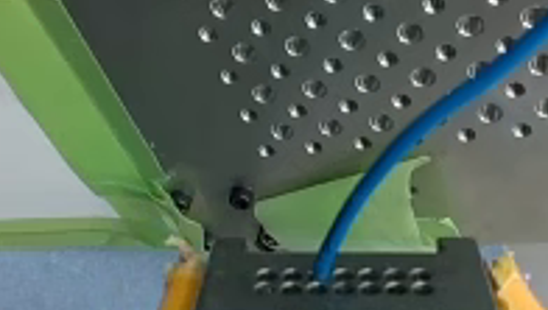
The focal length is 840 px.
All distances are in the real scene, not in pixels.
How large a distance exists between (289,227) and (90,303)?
16.2 cm

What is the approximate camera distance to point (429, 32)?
0.277 m

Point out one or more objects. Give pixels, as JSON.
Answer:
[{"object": "blue cable", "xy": [515, 54]}]

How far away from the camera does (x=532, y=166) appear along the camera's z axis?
0.315 metres

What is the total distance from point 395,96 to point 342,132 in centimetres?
2.8

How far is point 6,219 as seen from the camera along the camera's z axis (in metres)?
0.439

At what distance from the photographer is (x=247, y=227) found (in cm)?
38.3

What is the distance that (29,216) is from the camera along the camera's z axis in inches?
16.92

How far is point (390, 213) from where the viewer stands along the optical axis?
343 millimetres

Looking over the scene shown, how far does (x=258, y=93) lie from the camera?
12.60 inches

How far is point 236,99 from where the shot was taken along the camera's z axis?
0.322 m

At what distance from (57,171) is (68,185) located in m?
0.011

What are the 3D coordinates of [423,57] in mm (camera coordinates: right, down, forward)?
(51, -33, 286)

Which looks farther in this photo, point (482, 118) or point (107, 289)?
point (107, 289)

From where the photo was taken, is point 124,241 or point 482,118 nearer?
point 482,118

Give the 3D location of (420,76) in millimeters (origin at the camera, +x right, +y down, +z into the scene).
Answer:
(52, -28, 298)

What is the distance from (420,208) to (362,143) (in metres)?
0.043

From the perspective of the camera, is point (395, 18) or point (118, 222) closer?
point (395, 18)
